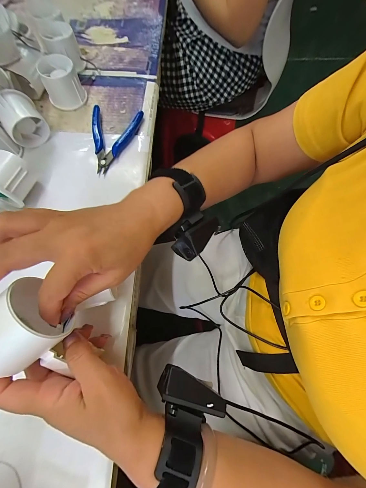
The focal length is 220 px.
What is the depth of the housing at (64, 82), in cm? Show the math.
Opposite edges: (49, 54), (74, 110)
Real size ≈ 9.6 cm
Apparent size = √((74 − 49)² + (110 − 54)²) = 61 px
Distance = focal length × real size / apparent size = 220 × 9.6 / 61 = 34.6 cm
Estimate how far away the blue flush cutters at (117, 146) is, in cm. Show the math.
Opposite edges: (98, 105), (98, 174)
Real size ≈ 10.4 cm
Apparent size = 174 − 105 = 69 px
Distance = focal length × real size / apparent size = 220 × 10.4 / 69 = 33.2 cm
